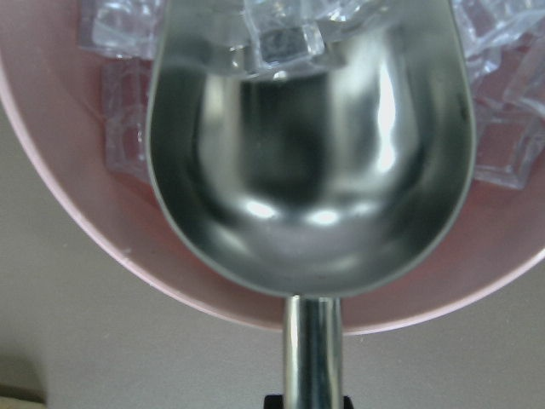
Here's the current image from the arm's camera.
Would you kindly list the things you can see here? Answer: There is a metal scoop, a pink round container, clear cube-like pieces and a greyish surface.
depth of pixel [491, 201]
Roughly is fine. Answer: 148 millimeters
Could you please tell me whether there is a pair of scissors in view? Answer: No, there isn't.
What's the camera's distance to pixel [239, 384]? Roughly is fine. Answer: 227 millimeters
How far from the camera would you say the scoop at [310, 146] is? Roughly is fine. Answer: 126 millimeters
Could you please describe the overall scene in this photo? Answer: A shiny metal scoop is held over a round pink container, seen from above. Clear, cube-like pieces that look like ice are in the container and at the far end of the scoop. The container rests on a plain greyish surface.
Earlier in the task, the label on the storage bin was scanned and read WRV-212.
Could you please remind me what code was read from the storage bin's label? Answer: It was WRV-212.
